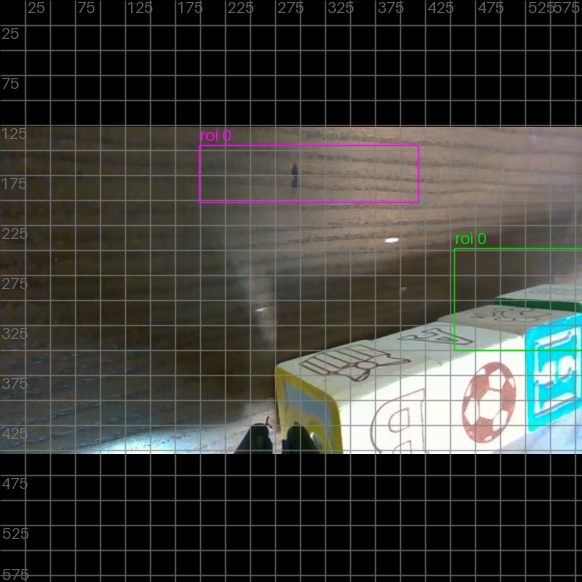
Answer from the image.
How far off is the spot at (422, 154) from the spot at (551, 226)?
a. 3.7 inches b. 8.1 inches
a.

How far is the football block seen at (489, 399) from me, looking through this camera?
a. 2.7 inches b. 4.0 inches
b.

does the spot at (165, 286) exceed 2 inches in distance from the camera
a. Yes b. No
a.

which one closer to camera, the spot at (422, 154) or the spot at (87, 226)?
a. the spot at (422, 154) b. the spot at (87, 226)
b.

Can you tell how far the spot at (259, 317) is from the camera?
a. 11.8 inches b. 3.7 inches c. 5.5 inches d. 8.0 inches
b.

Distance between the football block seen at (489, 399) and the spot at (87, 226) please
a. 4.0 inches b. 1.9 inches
a.

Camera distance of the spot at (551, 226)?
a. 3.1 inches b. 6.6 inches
b.

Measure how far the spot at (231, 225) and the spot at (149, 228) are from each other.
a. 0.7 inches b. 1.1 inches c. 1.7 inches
a.

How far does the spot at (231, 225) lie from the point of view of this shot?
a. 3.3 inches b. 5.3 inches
a.

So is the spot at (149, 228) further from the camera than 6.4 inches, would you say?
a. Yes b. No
b.

